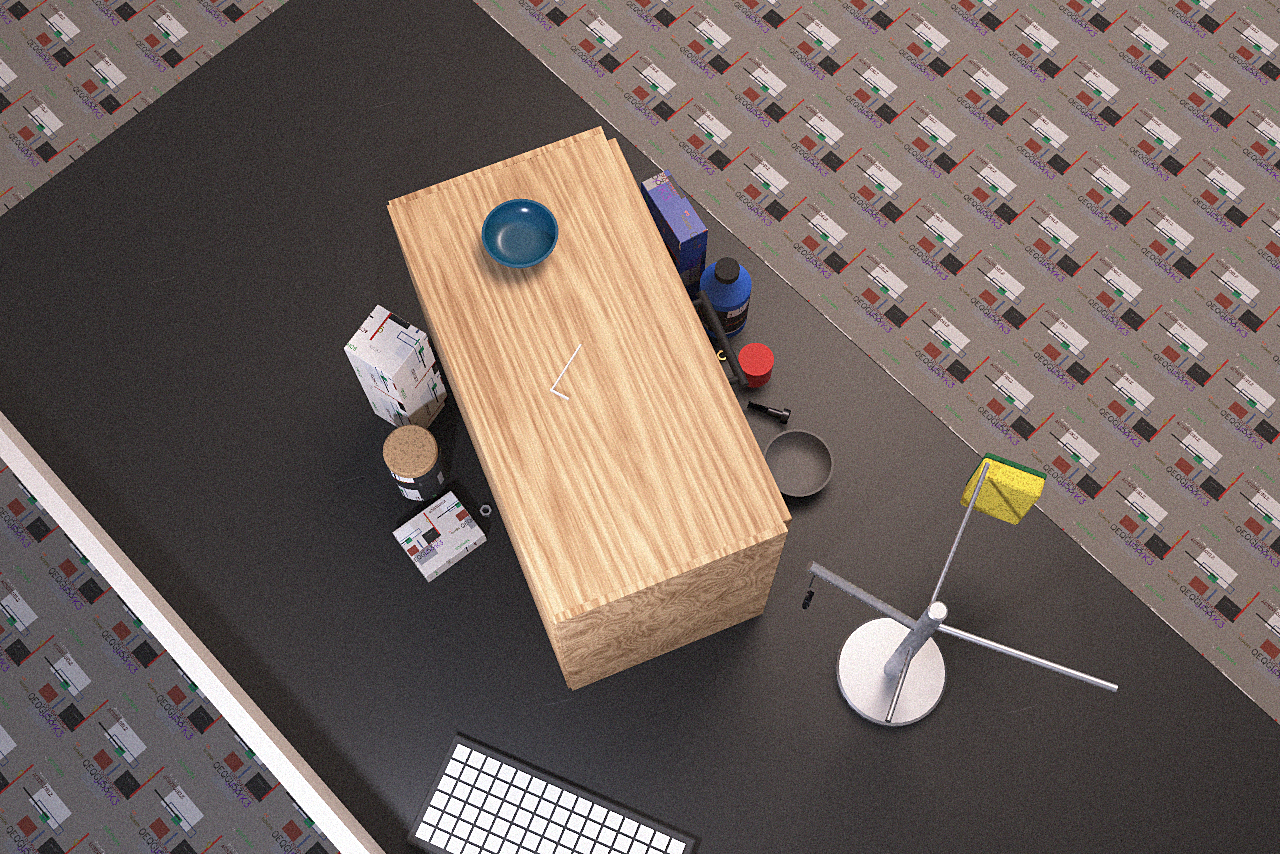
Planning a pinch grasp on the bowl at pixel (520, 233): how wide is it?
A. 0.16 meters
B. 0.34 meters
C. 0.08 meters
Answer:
C.
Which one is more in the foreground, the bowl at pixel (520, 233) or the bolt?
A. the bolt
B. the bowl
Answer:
B.
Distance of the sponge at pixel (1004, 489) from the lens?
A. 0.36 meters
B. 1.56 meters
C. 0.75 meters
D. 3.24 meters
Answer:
B.
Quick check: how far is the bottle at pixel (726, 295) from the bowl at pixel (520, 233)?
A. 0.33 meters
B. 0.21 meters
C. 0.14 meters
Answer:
A.
